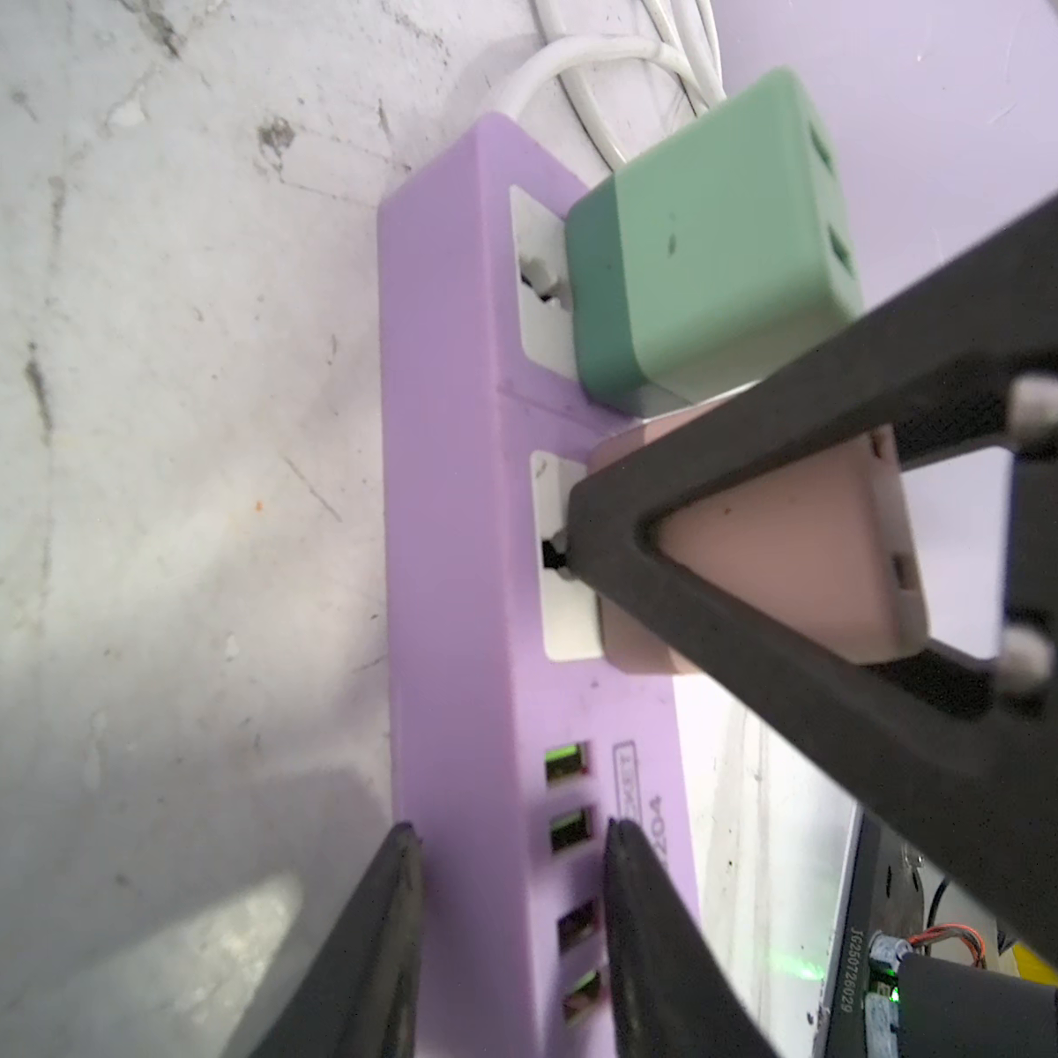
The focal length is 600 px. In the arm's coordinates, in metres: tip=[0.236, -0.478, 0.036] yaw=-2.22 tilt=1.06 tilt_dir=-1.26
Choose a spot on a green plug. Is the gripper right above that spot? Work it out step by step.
Green plug: pixel (711, 246)
Spot straight below the gripper: (514, 864)
Error right in the image ≈ 0.001 m
Error up in the image ≈ 0.087 m
Image right, in the arm's axes = (cos(yaw), sin(yaw)) = (cos(-2.22), sin(-2.22)) = (-0.605, -0.797)
Image up, in the arm's axes = (-sin(yaw), cos(yaw)) = (0.797, -0.605)
Move = error right * image right + error up * image up = 0.001 * (-0.605, -0.797) + 0.087 * (0.797, -0.605) = (0.069, -0.053) m
Target = tip + move = (0.236, -0.478) + (0.069, -0.053) = (0.305, -0.531) m
Length of the move = sqrt(0.069^2 + (-0.053)^2) = 0.087 m
Lined up (within 0.02 m)? 0.087 >= 0.02, so no
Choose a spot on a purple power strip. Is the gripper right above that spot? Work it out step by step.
Purple power strip: pixel (463, 549)
Spot straight below the gripper: (514, 864)
Error right in the image ≈ -0.014 m
Error up in the image ≈ 0.046 m
Image right, in the arm's axes = (cos(yaw), sin(yaw)) = (cos(-2.22), sin(-2.22)) = (-0.605, -0.797)
Image up, in the arm's axes = (-sin(yaw), cos(yaw)) = (0.797, -0.605)
Move = error right * image right + error up * image up = -0.014 * (-0.605, -0.797) + 0.046 * (0.797, -0.605) = (0.045, -0.017) m
Target = tip + move = (0.236, -0.478) + (0.045, -0.017) = (0.281, -0.495) m
Length of the move = sqrt(0.045^2 + (-0.017)^2) = 0.048 m
Lined up (within 0.02 m)? 0.048 >= 0.02, so no
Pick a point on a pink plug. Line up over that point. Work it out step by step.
Pink plug: pixel (783, 569)
Spot straight below the gripper: (514, 864)
Error right in the image ≈ 0.011 m
Error up in the image ≈ 0.040 m
Image right, in the arm's axes = (cos(yaw), sin(yaw)) = (cos(-2.22), sin(-2.22)) = (-0.605, -0.797)
Image up, in the arm's axes = (-sin(yaw), cos(yaw)) = (0.797, -0.605)
Move = error right * image right + error up * image up = 0.011 * (-0.605, -0.797) + 0.040 * (0.797, -0.605) = (0.025, -0.033) m
Target = tip + move = (0.236, -0.478) + (0.025, -0.033) = (0.261, -0.511) m
Length of the move = sqrt(0.025^2 + (-0.033)^2) = 0.041 m
Lined up before the move (within 0.02 m)? 0.041 >= 0.02, so no
